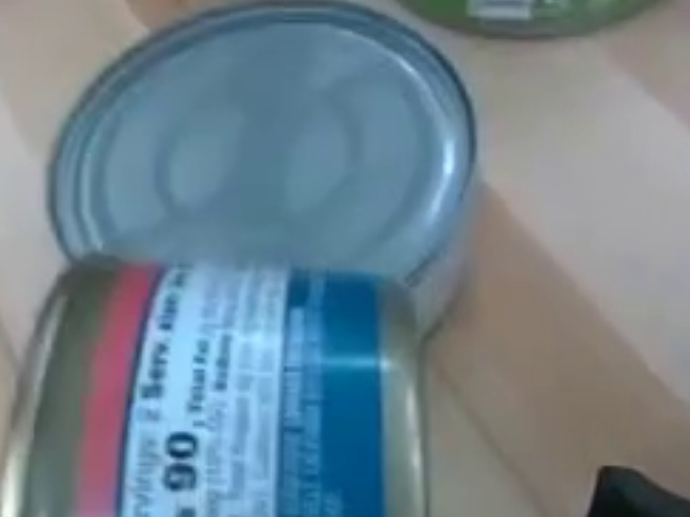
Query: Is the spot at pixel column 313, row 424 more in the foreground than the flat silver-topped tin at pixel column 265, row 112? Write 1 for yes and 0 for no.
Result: 1
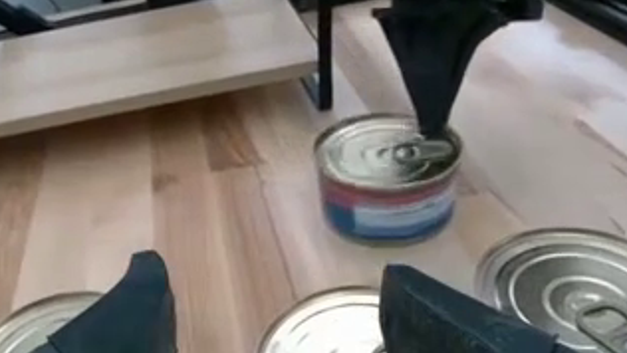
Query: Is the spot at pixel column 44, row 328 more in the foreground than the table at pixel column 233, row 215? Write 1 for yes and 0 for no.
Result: 1
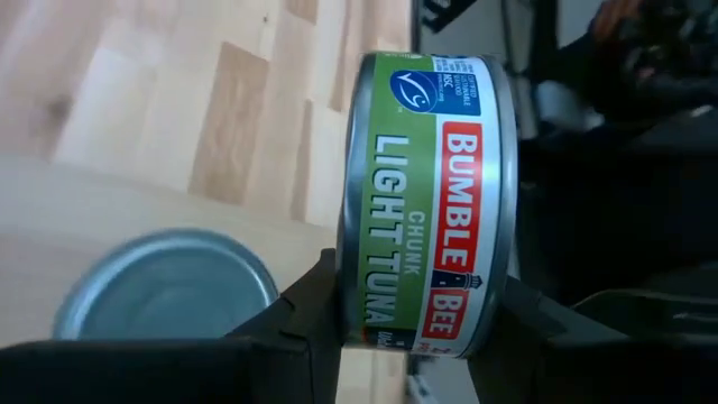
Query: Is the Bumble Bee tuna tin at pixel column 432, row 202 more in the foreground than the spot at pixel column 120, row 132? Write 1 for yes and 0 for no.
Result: 1
